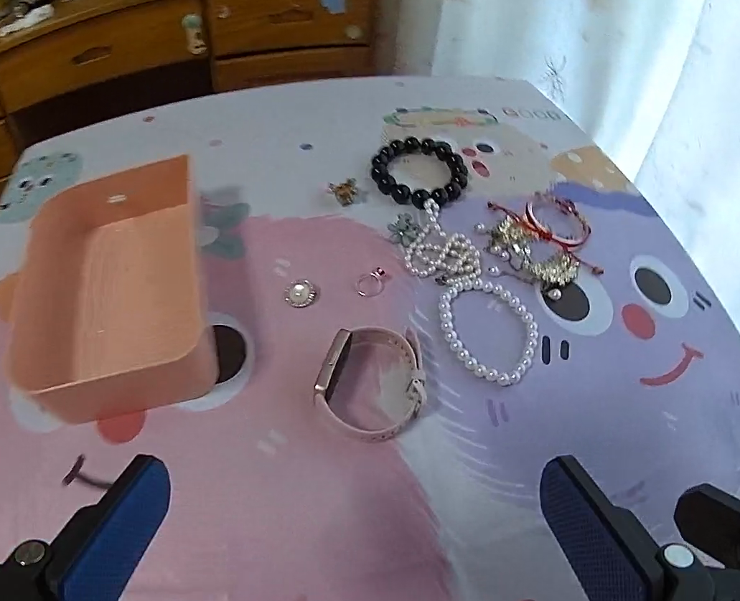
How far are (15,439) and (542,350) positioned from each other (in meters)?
0.354

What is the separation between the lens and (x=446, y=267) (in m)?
0.307

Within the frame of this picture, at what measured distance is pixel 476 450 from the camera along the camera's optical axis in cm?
23.3

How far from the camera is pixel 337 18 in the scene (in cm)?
77.9

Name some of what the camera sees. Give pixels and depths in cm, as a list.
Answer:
- peach tray (116,309): 26.8 cm
- pink watch (372,384): 25.3 cm

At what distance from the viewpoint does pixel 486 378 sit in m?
0.261

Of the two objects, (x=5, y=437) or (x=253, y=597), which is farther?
(x=5, y=437)

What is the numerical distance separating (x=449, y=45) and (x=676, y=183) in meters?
0.385

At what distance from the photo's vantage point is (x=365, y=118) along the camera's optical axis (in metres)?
0.430

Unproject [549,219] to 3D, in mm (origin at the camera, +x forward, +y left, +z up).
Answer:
(358, -155, 72)

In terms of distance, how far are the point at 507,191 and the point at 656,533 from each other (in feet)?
0.978

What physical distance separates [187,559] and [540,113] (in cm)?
56.2

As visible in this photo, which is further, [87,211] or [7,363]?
[87,211]

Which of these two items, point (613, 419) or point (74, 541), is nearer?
point (74, 541)

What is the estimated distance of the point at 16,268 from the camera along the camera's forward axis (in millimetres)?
288

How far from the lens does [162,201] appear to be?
320 millimetres

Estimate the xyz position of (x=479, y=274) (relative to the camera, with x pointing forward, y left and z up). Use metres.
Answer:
(0.310, -0.079, 0.019)

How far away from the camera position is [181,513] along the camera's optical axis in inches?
7.78
